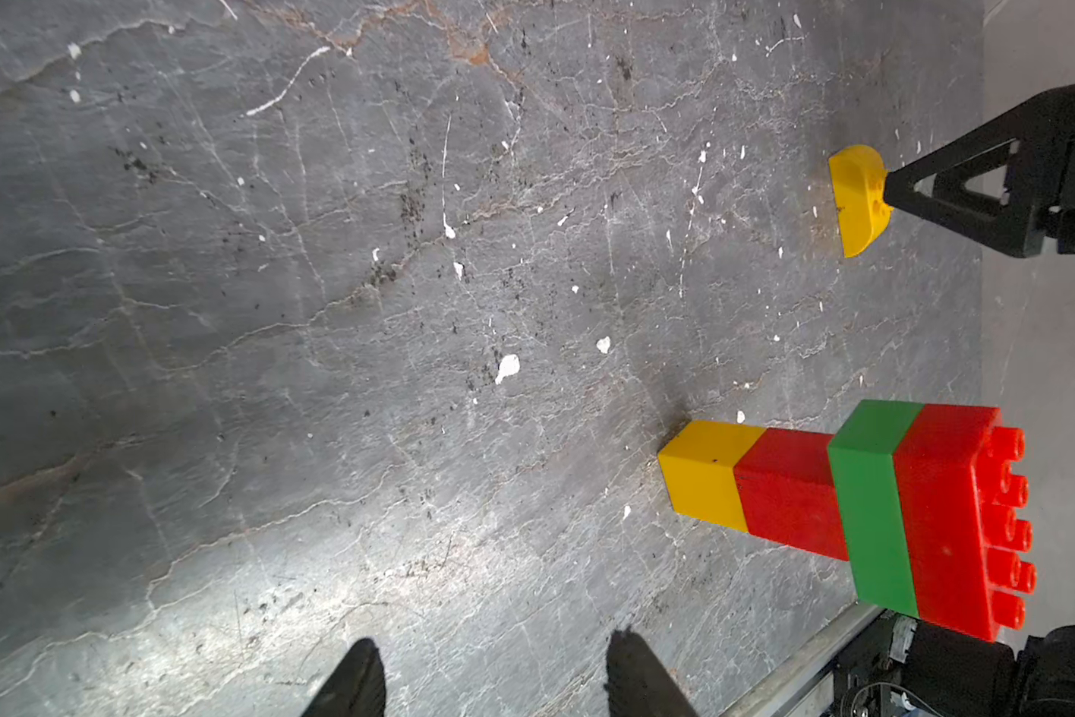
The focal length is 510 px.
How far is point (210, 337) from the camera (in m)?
0.136
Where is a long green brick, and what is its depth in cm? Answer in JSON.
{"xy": [861, 450], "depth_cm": 16.7}
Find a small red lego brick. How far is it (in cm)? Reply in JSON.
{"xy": [963, 494], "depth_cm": 14.9}
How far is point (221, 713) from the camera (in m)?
0.140
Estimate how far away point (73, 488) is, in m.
0.121
